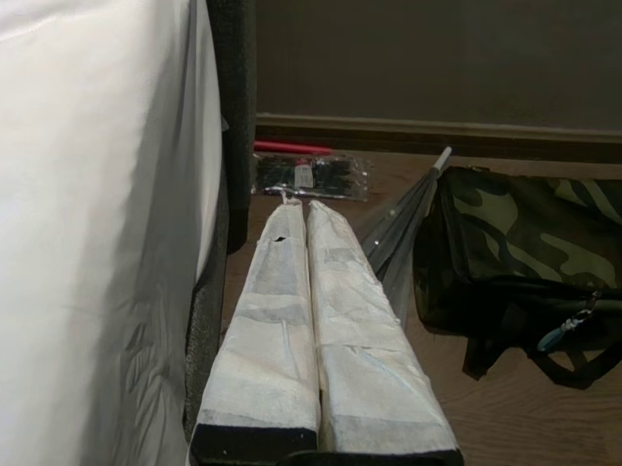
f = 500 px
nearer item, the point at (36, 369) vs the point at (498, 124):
the point at (36, 369)
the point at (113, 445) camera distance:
22.0 centimetres
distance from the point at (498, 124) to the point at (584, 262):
35.5 centimetres
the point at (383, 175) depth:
99.1 centimetres
